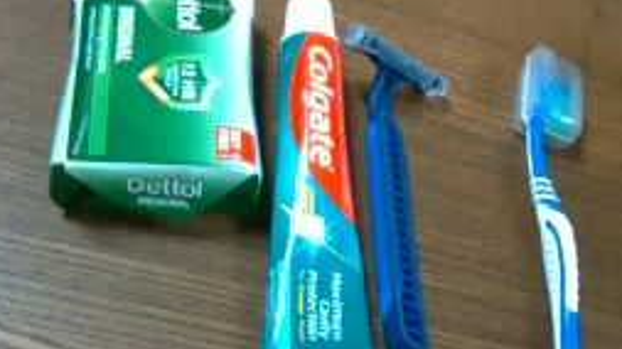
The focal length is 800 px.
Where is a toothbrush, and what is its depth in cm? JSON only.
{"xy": [547, 82], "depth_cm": 29.7}
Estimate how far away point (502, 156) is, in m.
0.29
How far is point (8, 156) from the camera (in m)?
0.23
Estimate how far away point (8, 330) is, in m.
0.20
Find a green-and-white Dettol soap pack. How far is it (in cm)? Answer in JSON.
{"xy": [153, 133], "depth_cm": 21.8}
